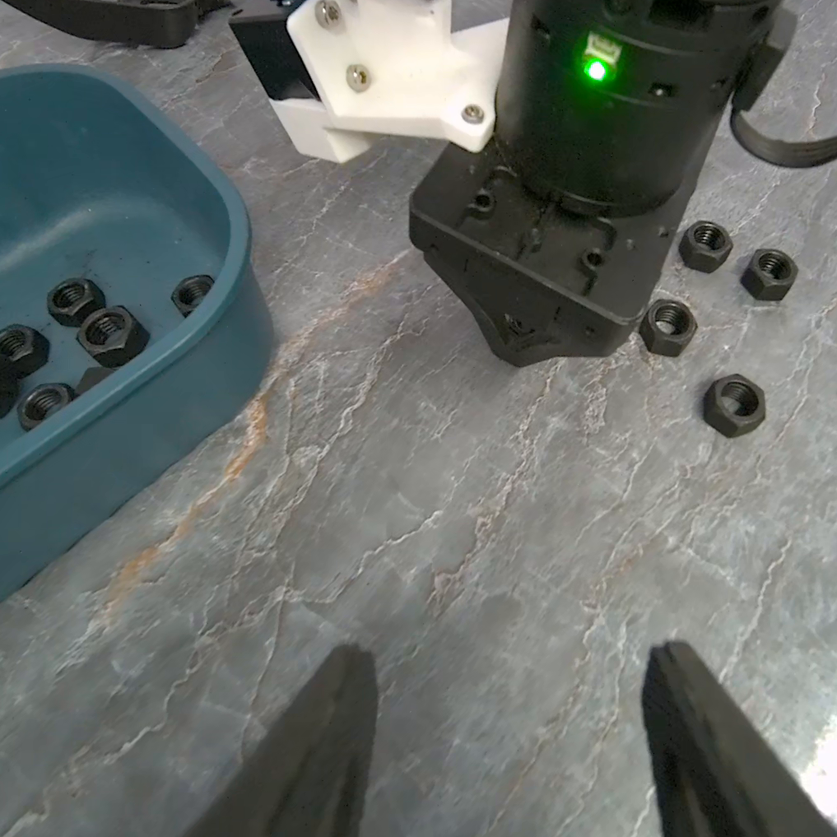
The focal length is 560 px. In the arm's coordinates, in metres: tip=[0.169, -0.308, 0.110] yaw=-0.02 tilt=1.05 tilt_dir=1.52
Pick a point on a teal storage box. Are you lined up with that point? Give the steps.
Teal storage box: at (236, 214)
Where the gripper would land, going straight down: (488, 705)
Gap right in the image ≈ -0.088 m
Gap up in the image ≈ 0.130 m
Image right, in the arm's axes = (cos(yaw), sin(yaw)) = (cos(-0.02), sin(-0.02)) = (1.000, -0.020)
Image up, in the arm's axes = (-sin(yaw), cos(yaw)) = (0.020, 1.000)
Move = gap right × image right + gap up × image up = -0.088 × (1.000, -0.020) + 0.130 × (0.020, 1.000) = (-0.085, 0.132) m
New position = tip + move = (0.169, -0.308) + (-0.085, 0.132) = (0.084, -0.176) m
Length of the move = √((-0.085)² + 0.132²) = 0.157 m
Lined up (within 0.02 m)? 0.157 ≥ 0.02, so no
